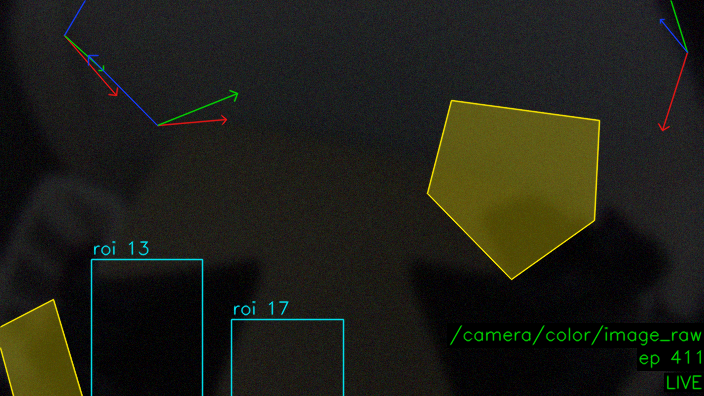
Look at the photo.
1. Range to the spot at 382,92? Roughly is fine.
41 centimeters
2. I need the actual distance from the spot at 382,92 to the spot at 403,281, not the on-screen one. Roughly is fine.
31 centimeters
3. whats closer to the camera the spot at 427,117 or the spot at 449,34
the spot at 449,34
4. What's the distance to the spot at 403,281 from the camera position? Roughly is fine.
34 centimeters
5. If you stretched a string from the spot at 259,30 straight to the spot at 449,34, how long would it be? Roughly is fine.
30 centimeters
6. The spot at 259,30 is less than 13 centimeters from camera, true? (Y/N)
N
